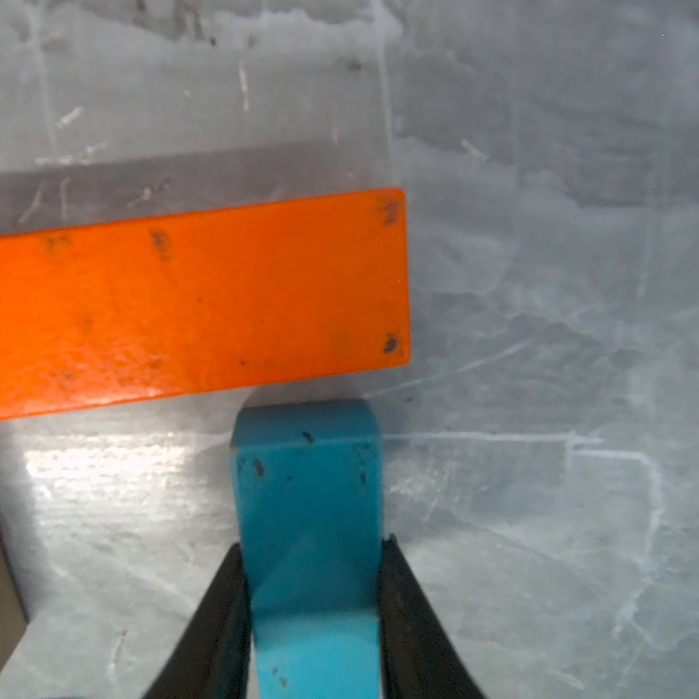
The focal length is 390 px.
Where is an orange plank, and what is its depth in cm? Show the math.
Location: (47, 321)
Opposite edges: (118, 223), (140, 399)
Span in pixels = sqrt((140 - 118)^2 + (399 - 223)^2) = 177 px
Real span ≈ 2.9 cm
Distance from the camera = focal length * real span / span in pixels = 390 * 2.9 / 177 = 6.4 cm
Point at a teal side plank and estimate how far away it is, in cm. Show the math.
Location: (307, 462)
Opposite edges: (242, 551), (381, 549)
Span in pixels = sqrt((381 - 242)^2 + (551 - 549)^2) = 139 px
Real span ≈ 2.9 cm
Distance from the camera = focal length * real span / span in pixels = 390 * 2.9 / 139 = 8.1 cm
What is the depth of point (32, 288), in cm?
6.5
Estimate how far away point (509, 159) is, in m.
0.077
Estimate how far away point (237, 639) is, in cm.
7.8
